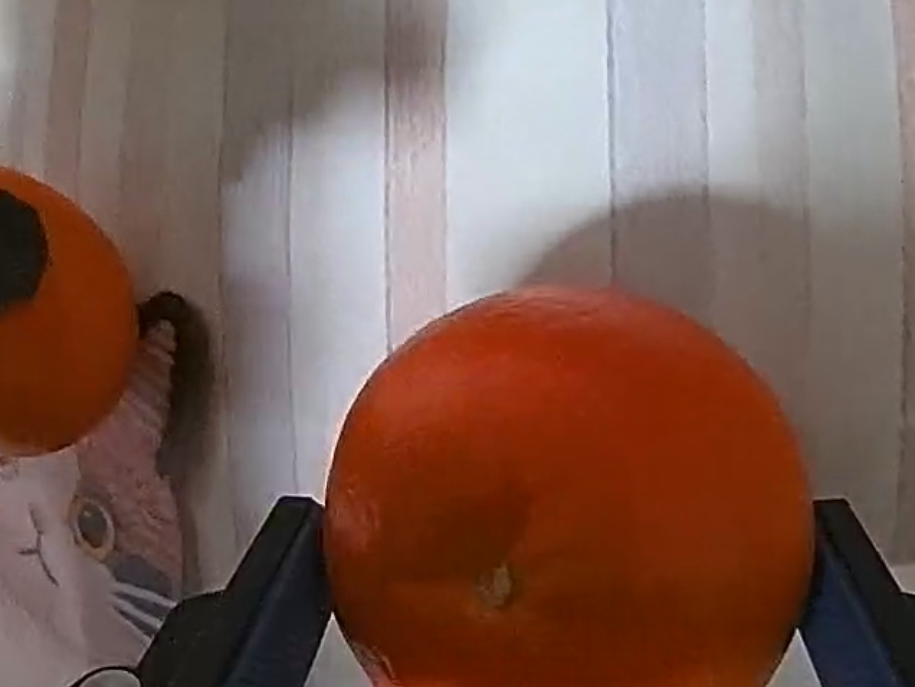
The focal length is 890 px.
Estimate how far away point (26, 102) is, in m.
0.187
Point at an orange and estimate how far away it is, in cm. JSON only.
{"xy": [568, 506], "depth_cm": 8.9}
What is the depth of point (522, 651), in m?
0.089
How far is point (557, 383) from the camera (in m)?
0.095
